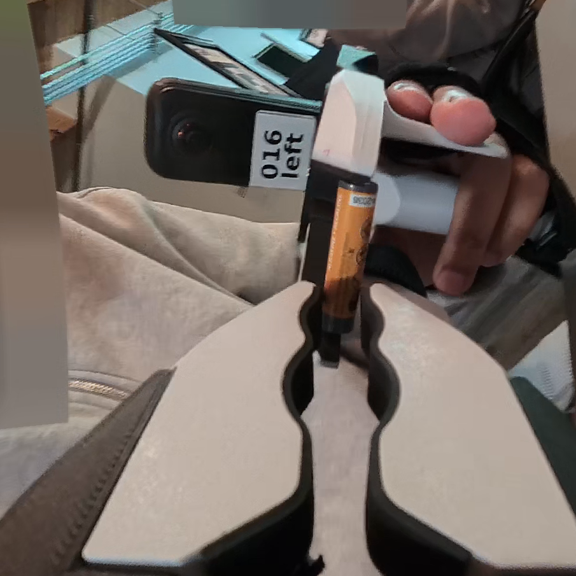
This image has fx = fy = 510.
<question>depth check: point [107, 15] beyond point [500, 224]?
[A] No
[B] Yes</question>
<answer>B</answer>
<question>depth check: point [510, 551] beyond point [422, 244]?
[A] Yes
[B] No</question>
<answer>B</answer>
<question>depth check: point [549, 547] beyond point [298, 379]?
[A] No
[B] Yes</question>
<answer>A</answer>
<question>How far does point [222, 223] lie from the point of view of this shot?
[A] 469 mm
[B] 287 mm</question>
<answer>A</answer>
